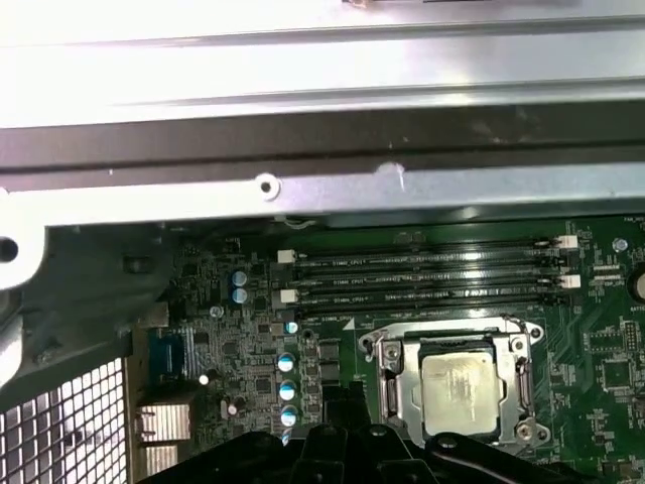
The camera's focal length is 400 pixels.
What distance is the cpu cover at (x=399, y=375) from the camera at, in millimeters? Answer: around 214 mm
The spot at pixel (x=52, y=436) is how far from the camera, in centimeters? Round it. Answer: around 13 cm
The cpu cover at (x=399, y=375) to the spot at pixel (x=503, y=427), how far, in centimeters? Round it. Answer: around 6 cm
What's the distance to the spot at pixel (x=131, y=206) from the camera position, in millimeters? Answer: around 73 mm
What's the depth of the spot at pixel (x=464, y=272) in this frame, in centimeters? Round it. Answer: around 22 cm
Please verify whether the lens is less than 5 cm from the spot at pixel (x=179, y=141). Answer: no
